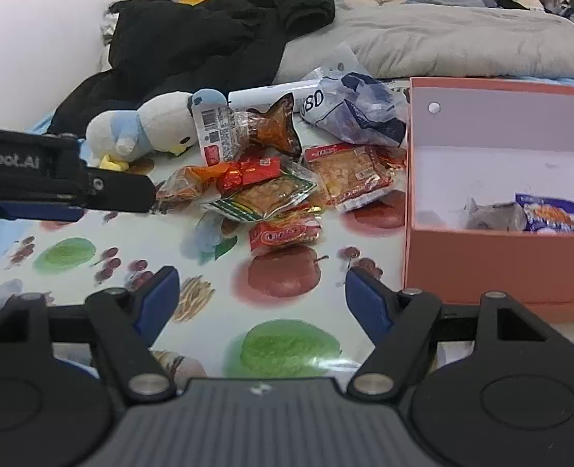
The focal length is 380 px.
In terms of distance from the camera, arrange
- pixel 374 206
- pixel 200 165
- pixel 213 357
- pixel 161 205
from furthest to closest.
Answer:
pixel 200 165 > pixel 161 205 > pixel 374 206 > pixel 213 357

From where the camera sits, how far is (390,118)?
20.82 inches

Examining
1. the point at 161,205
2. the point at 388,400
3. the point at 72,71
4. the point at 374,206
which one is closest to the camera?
the point at 388,400

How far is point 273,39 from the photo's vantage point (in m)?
0.80

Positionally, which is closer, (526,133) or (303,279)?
(303,279)

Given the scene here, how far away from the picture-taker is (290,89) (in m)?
0.68

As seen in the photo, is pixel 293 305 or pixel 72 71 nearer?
pixel 293 305

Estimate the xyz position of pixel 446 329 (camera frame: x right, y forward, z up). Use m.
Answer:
(0.040, 0.089, -0.025)

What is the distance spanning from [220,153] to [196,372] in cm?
35.4

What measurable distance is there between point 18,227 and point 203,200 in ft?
1.16

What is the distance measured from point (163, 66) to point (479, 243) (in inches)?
29.63

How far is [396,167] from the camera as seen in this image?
0.54 meters

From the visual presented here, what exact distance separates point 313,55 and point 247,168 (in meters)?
0.38

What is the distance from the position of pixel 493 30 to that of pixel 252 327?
3.026ft

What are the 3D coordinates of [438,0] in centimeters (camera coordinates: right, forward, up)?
(54.1, 106.7, 77.9)

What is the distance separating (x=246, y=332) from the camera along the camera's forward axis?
367mm

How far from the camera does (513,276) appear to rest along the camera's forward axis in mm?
277

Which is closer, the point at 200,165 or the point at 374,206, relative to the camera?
the point at 374,206

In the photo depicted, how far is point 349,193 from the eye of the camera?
495 millimetres

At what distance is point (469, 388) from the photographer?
0.06m

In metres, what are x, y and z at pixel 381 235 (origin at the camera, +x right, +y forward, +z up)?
(0.112, 0.446, -0.004)

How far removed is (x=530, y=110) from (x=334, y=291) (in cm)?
40.6

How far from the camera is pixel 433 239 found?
0.28m
